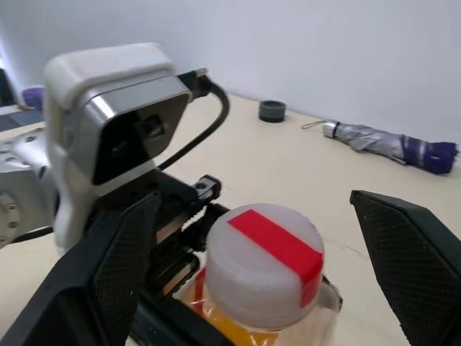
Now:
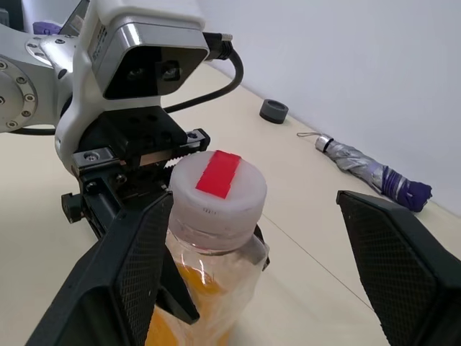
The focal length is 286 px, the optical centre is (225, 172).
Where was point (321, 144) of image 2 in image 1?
[329, 131]
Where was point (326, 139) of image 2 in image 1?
[333, 124]
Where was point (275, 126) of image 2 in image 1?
[277, 125]
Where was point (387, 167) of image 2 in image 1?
[403, 136]
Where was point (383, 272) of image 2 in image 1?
on the gripper
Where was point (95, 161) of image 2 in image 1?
hidden
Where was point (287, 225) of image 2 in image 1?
[319, 229]
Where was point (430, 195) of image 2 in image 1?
[456, 152]
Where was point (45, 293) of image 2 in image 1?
out of view
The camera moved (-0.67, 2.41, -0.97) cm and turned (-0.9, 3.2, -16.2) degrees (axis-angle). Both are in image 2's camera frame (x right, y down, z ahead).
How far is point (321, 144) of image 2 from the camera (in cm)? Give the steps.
Same point in image 1: (329, 131)
Lens distortion: small
Without the rotation = (329, 131) rotated by (0.9, -3.2, 16.2) degrees = (319, 155)
Shift in y = 155 - 144 = 11 px
Pixels from centre = 155 - 172 = -17 px
Depth = (focal length * move down - pixels from centre * move ahead) / shift = (286 * 2.41 - (-17) * (-0.97)) / 11 = (689.26 - 16.49) / 11 = 672.77 / 11 = 61.2 cm
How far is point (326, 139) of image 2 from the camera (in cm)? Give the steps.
Same point in image 1: (333, 124)
Lens distortion: small
Without the rotation = (333, 124) rotated by (0.9, -3.2, 16.2) degrees = (325, 150)
Shift in y = 150 - 139 = 11 px
Pixels from centre = 150 - 172 = -22 px
Depth = (focal length * move down - pixels from centre * move ahead) / shift = (286 * 2.41 - (-22) * (-0.97)) / 11 = (689.26 - 21.34) / 11 = 667.92 / 11 = 60.7 cm
